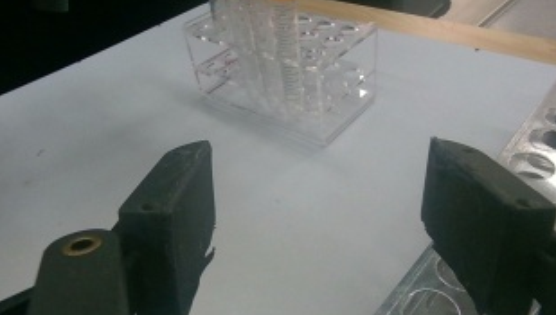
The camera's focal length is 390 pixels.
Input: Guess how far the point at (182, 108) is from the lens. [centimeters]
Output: 39.1 centimeters
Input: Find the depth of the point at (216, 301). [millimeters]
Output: 226 millimeters
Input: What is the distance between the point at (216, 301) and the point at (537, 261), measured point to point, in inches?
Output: 7.4 inches
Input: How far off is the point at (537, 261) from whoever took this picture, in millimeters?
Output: 72 millimeters
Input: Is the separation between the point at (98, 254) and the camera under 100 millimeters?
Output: yes
